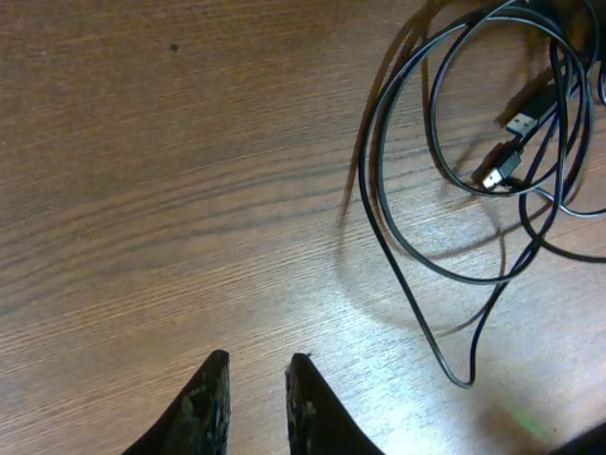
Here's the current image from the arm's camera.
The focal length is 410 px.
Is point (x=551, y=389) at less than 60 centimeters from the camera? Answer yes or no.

yes

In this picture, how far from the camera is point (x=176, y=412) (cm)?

From the lens, point (x=176, y=412) is about 6.4 centimeters away.

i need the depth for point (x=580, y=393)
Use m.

Seen from the camera, point (x=580, y=393) lies at a depth of 0.400 meters.

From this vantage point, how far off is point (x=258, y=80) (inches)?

From the lens, point (x=258, y=80) is about 7.8 inches away.

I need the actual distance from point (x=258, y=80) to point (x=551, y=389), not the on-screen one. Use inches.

The real-world distance between point (x=258, y=80) and point (x=551, y=389) is approximately 14.6 inches.

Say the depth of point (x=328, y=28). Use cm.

Relative to the camera, point (x=328, y=28) sits at a depth of 20.5 centimeters.

